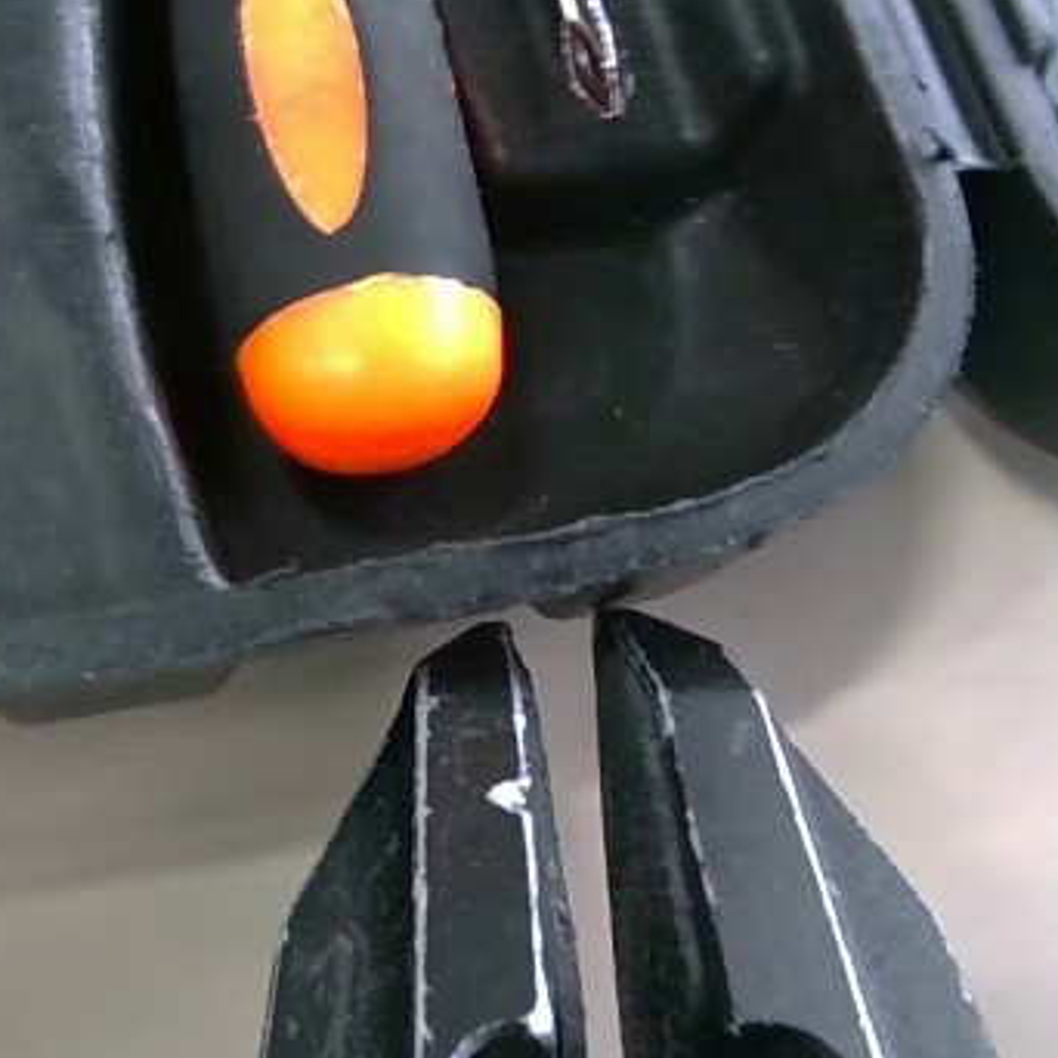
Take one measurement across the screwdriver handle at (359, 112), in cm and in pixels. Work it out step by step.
True size ≈ 2.3 cm
Edges: (188, 144), (453, 96)
Size in the image = √((453 − 188)² + (144 − 96)²) = 269 px
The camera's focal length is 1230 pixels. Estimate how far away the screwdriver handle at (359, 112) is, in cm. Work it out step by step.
Depth = focal length × true size / size in the image = 1230 × 2.3 / 269 = 10.5 cm
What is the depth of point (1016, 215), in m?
0.103
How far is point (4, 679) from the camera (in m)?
0.081
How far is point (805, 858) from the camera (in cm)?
6.7
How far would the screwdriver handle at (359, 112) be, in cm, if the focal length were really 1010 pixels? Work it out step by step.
Depth = focal length × true size / size in the image = 1010 × 2.3 / 269 = 8.6 cm
